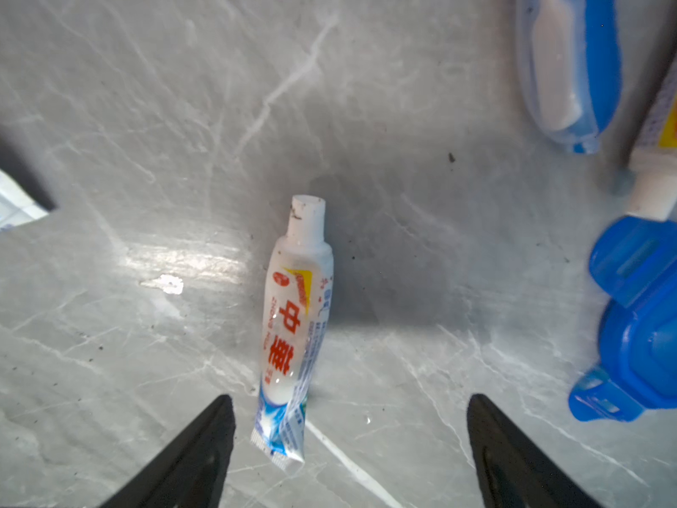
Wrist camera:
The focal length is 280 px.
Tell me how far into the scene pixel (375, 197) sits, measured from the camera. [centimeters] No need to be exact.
10 centimeters

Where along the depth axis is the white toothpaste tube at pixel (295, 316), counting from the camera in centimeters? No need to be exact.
10 centimeters

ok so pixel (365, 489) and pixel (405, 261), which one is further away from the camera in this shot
Pixel (365, 489)

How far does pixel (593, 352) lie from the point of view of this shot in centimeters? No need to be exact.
13 centimeters

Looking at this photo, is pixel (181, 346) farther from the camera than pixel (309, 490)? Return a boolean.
False

